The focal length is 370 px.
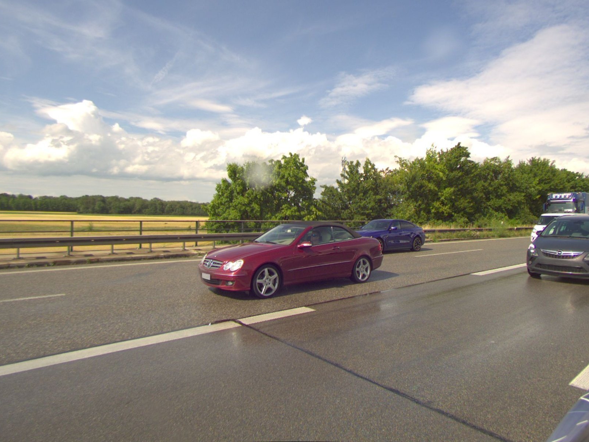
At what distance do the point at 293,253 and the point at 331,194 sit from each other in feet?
95.8

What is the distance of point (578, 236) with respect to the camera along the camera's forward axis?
9056mm

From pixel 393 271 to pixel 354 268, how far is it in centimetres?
237

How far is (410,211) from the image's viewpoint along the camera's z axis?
31148mm

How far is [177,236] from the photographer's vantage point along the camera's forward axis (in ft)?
47.0

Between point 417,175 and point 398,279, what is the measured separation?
26139mm

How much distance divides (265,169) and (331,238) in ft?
62.1

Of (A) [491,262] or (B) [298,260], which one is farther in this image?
(A) [491,262]

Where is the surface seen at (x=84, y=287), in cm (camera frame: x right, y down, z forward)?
(-429, 130, 753)

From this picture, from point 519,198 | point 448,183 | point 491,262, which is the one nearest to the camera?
point 491,262

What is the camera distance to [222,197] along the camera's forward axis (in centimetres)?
2624

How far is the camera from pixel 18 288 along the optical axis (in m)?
7.33

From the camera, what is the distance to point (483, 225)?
3595 cm

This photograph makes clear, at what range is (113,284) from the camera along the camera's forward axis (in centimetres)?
783

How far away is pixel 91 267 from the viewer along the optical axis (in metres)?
10.3

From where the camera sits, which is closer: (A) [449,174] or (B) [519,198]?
(A) [449,174]

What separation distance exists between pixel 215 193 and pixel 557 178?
46825 millimetres

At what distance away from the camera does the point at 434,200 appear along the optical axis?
111 ft

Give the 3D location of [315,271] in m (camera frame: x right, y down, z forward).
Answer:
(0.44, 1.01, 7.54)

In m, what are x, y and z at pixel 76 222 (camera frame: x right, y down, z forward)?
(-7.88, 0.04, 13.31)

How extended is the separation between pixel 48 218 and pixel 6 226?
1.15 m

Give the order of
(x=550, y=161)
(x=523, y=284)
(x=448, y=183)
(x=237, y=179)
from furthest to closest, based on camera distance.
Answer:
(x=550, y=161) > (x=448, y=183) > (x=237, y=179) > (x=523, y=284)

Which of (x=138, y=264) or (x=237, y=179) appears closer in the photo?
(x=138, y=264)
